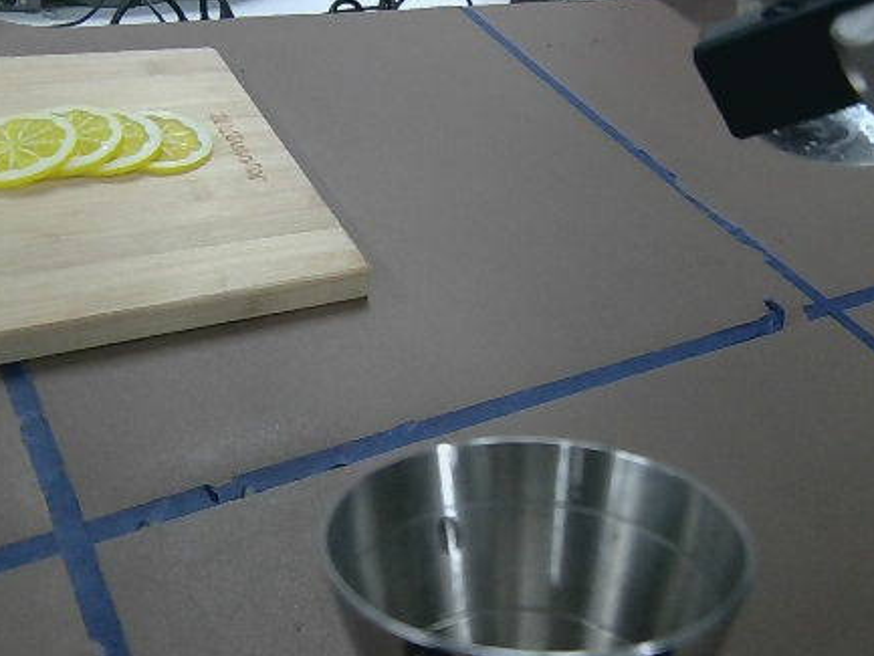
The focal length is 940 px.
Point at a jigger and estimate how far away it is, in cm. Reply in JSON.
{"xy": [541, 590], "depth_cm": 16.2}
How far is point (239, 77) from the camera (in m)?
0.598
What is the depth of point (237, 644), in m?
0.300
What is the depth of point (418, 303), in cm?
45.2
